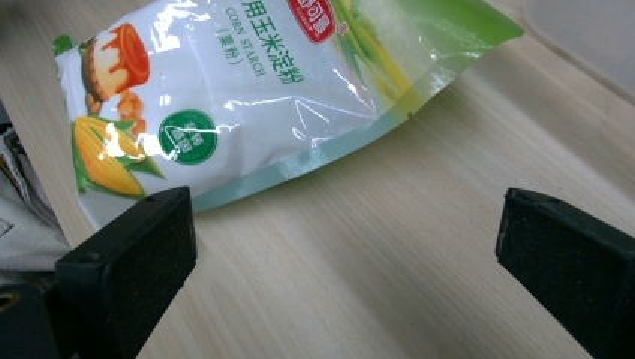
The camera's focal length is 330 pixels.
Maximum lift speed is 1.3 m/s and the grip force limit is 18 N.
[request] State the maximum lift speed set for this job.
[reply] The maximum lift speed is 1.3 m/s.
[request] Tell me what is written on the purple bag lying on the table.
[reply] The bag isn't purple but mostly white and green, and it reads "CORN STARCH" along with Chinese text.
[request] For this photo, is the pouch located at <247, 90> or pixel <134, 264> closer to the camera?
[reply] pixel <134, 264>
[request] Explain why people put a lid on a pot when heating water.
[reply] A lid traps heat and steam, so the water boils faster and uses less energy.
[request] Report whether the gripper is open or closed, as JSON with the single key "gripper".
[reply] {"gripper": "open"}
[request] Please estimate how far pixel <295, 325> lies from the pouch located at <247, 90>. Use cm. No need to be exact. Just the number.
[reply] 11
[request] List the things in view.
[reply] Corn starch bag, black gripper fingers, light wooden surface, greyish fabric, part of a pale translucent item
